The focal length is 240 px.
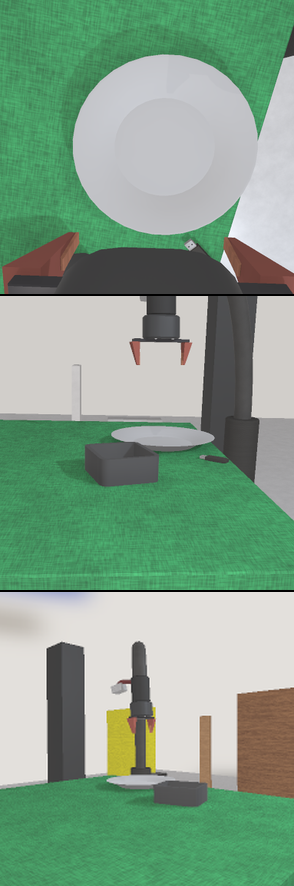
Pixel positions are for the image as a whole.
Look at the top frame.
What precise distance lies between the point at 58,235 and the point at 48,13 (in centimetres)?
27.4

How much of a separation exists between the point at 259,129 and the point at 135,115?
0.15m

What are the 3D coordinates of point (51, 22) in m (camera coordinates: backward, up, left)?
(-0.273, 0.138, 0.107)

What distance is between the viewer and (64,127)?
0.981 feet

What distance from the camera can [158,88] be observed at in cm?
27.9

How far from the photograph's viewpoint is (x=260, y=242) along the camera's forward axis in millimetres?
997

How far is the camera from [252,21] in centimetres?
26.8

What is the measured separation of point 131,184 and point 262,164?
771 mm

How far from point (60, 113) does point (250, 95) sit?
0.23 m

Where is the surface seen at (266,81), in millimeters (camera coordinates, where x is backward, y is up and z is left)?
(-282, 78, -141)

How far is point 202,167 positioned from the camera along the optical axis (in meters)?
0.30

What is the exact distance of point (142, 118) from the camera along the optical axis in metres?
0.29

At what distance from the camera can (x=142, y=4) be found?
0.27 m

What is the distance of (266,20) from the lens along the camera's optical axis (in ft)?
0.88

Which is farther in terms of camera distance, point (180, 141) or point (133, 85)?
point (180, 141)

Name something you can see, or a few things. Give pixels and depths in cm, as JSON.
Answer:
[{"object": "plate", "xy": [165, 144], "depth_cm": 29.7}]
